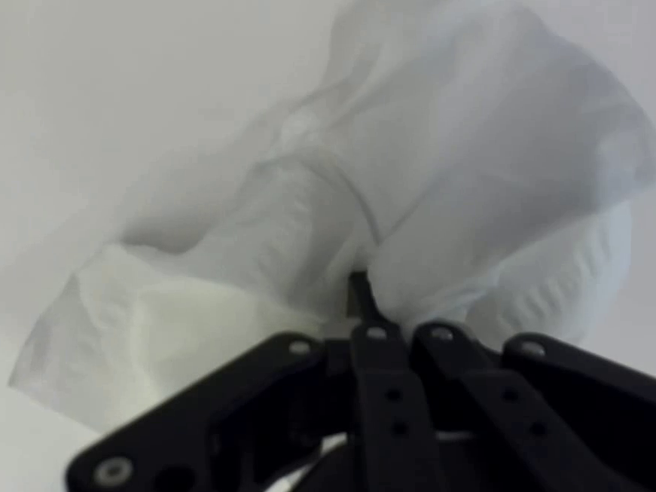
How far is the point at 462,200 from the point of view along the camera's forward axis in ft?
0.502

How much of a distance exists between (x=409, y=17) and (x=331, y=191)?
52 millimetres

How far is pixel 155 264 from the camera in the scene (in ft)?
0.523

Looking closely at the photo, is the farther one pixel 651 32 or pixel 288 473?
pixel 651 32

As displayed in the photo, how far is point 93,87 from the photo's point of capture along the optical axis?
0.507ft

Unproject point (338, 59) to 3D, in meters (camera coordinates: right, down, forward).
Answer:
(0.003, -0.054, 0.161)

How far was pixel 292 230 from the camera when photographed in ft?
0.511

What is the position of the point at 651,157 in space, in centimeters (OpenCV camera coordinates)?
(9.7, -2.7, 17.7)

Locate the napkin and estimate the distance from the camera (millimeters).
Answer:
(481,119), 156 millimeters

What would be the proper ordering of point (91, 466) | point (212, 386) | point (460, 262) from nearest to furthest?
point (91, 466)
point (212, 386)
point (460, 262)

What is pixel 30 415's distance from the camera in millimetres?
179

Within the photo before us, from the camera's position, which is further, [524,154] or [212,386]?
[524,154]

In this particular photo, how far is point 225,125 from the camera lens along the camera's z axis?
16.3 cm

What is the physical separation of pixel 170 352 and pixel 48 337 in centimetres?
4.1

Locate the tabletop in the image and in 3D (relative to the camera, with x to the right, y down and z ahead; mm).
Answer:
(90, 66), at (-68, -51, 153)

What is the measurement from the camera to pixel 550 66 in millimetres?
160

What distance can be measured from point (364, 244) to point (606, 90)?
0.080 m

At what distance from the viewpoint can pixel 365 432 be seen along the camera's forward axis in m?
0.088

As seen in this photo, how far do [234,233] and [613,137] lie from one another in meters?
0.110
